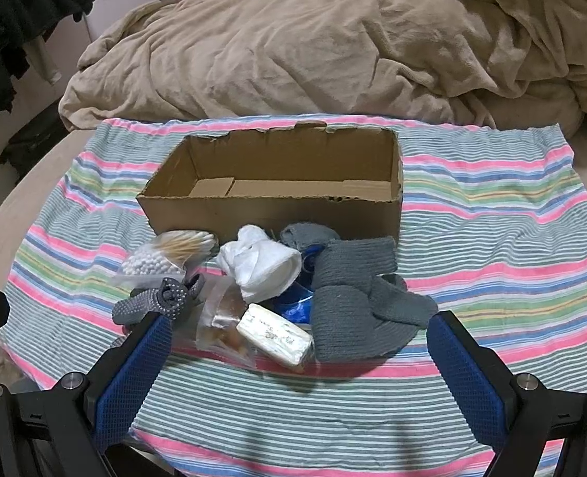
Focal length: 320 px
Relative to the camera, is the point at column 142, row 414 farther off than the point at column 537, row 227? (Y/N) N
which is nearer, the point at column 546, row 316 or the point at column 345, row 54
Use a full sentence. For the point at column 546, row 316 versus the point at column 345, row 54, closer to the camera is the point at column 546, row 316.
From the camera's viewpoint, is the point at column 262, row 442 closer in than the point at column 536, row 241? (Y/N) Y
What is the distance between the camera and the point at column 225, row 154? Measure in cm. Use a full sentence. The distance from the camera to the point at column 225, row 154 is 38.2 cm.
